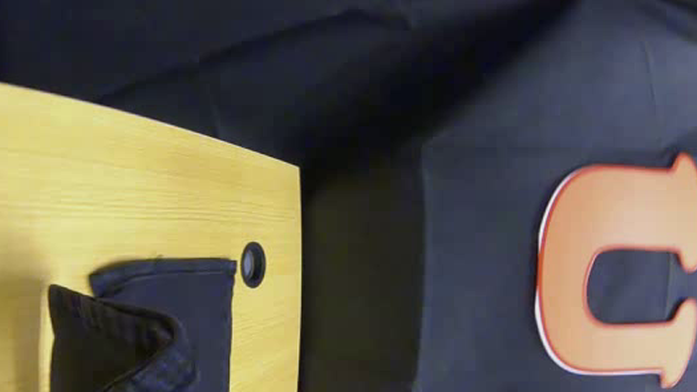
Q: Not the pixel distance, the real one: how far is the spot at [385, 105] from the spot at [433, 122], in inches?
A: 2.9 in.
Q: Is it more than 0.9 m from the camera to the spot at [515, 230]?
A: No.
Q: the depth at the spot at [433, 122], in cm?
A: 54.2 cm.
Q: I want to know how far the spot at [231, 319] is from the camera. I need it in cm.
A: 41.0 cm.
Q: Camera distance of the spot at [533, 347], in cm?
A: 48.0 cm.
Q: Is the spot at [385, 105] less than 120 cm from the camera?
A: Yes.
